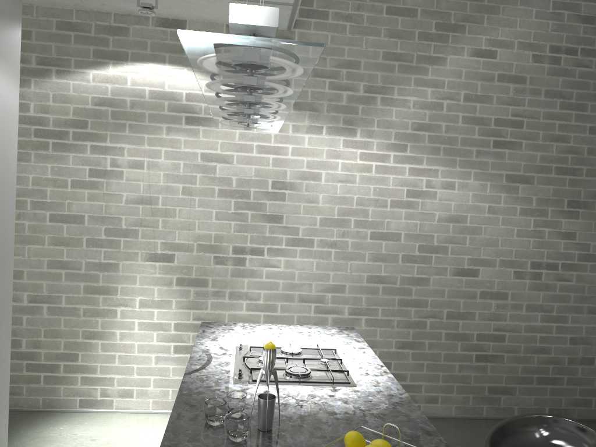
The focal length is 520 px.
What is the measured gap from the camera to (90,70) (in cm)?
379

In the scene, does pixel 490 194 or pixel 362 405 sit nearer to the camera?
pixel 362 405

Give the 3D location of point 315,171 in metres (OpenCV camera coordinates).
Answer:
(0.13, -0.40, 4.01)

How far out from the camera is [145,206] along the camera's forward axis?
12.8 feet

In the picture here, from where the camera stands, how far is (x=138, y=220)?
389 cm

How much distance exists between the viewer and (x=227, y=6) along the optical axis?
3.52 metres

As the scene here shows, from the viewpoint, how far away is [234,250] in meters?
3.98

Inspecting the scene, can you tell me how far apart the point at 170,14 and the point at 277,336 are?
8.14 feet

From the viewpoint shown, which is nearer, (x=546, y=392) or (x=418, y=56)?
(x=418, y=56)

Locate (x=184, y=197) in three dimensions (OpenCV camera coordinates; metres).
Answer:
(-0.86, -0.20, 3.92)

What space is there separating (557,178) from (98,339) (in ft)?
12.7

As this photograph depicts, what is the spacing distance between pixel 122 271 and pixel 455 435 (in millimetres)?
2815

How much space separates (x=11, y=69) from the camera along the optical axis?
2617 millimetres

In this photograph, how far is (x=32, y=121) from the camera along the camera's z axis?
12.4ft

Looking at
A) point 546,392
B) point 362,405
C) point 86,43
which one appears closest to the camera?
point 362,405

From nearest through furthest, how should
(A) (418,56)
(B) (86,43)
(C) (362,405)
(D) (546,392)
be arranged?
(C) (362,405), (B) (86,43), (A) (418,56), (D) (546,392)

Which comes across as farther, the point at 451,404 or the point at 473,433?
the point at 451,404

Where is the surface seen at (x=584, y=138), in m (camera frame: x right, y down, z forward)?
(2.34, -0.70, 4.22)

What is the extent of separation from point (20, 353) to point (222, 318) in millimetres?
1512

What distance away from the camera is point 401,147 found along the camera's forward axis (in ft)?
13.3

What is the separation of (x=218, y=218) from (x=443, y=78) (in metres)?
2.08

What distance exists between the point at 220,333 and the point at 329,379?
0.83m

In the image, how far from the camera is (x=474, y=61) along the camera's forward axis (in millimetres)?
4086
